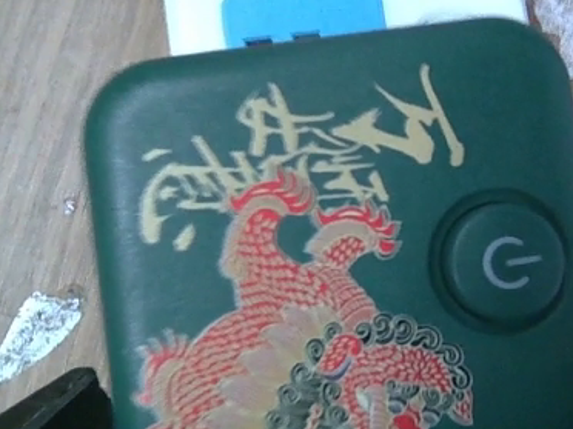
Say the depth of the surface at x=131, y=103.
around 65mm
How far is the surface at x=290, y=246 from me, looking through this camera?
around 63mm
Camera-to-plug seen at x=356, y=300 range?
around 63mm
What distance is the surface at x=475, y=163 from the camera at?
around 63mm
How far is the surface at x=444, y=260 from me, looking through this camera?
around 62mm
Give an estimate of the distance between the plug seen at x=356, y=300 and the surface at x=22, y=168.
around 118mm
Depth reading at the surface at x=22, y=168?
around 153mm
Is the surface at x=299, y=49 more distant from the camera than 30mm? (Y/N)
Y
